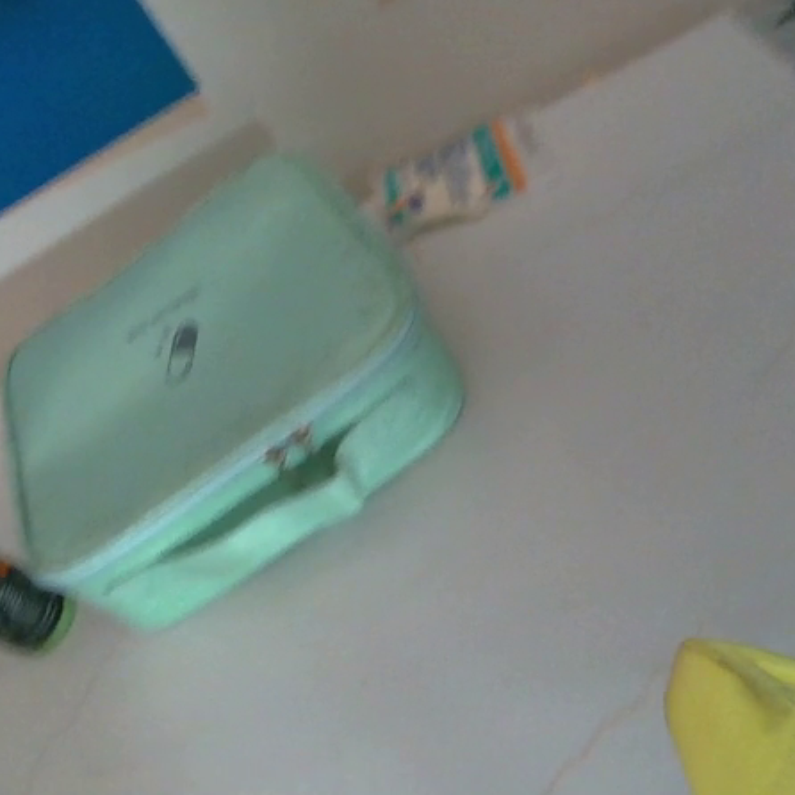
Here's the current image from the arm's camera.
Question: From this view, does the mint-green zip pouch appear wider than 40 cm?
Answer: No.

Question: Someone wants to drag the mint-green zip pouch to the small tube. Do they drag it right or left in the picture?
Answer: Right.

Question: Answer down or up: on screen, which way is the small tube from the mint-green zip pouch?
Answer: Up.

